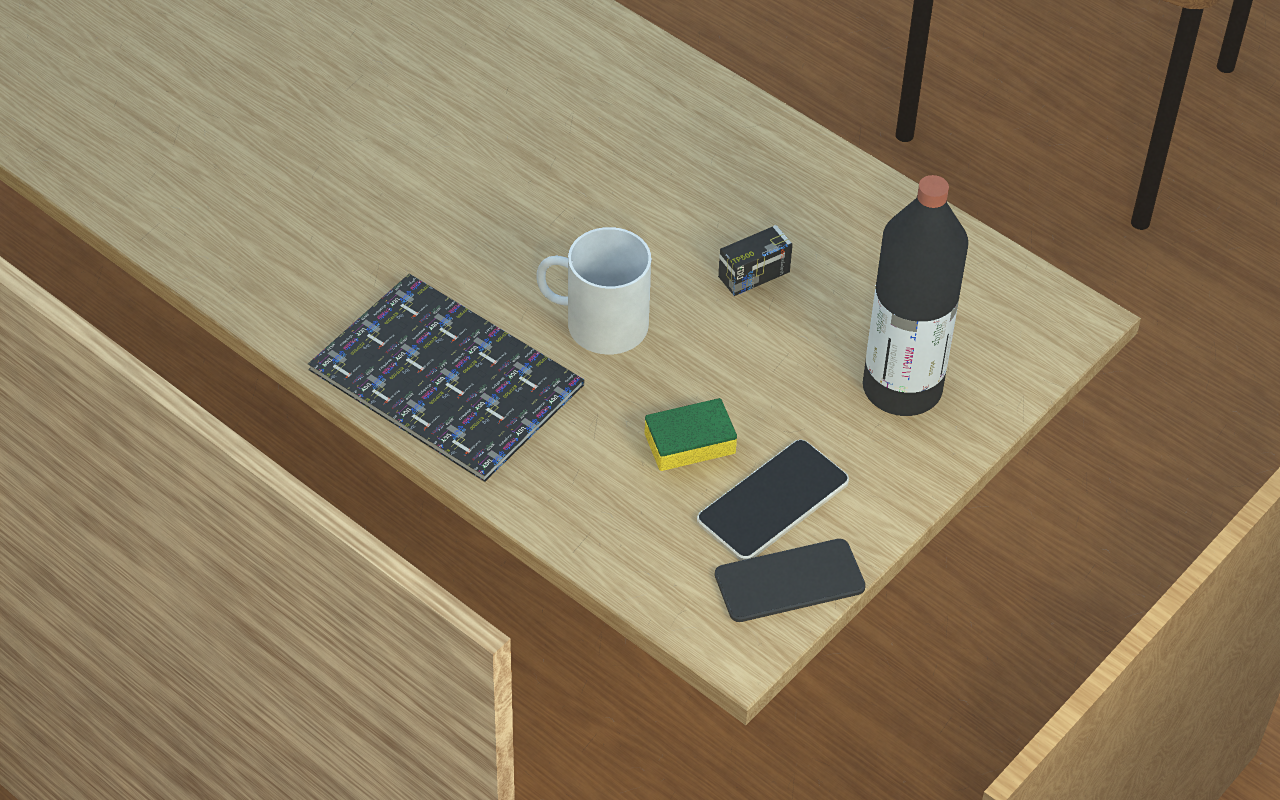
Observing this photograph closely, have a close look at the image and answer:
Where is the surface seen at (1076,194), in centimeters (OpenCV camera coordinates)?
(65.0, -30.6, 392.9)

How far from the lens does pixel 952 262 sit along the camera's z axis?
2.68m

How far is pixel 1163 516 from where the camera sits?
3549mm

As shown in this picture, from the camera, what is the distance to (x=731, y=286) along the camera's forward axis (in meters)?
2.95

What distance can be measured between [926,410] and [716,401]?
23.1cm

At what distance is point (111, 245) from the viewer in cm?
298.4

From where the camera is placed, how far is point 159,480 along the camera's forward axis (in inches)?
89.90

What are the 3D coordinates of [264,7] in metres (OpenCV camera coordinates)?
(-0.461, -0.482, 3.241)

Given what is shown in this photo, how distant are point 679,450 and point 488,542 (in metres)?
0.77

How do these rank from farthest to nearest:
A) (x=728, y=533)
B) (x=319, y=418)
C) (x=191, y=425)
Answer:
(x=319, y=418) > (x=728, y=533) > (x=191, y=425)

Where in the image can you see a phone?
(789, 580)

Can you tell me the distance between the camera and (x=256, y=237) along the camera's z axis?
3.00 m

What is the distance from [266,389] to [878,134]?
1.02 m

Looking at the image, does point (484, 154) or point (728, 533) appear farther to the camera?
point (484, 154)

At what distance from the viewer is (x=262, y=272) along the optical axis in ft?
9.72

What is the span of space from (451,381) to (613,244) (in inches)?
9.17

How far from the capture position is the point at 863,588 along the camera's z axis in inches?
106.14

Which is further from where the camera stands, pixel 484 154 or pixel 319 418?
pixel 319 418
